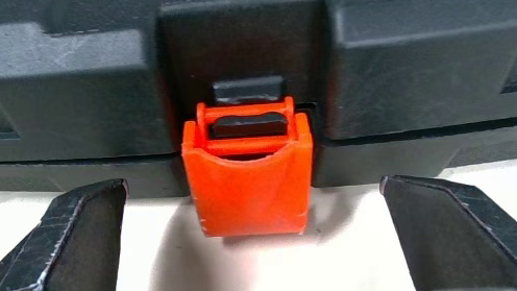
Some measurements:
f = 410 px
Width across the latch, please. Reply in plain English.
About 2.8 cm.

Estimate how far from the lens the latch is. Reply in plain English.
Around 8.6 cm.

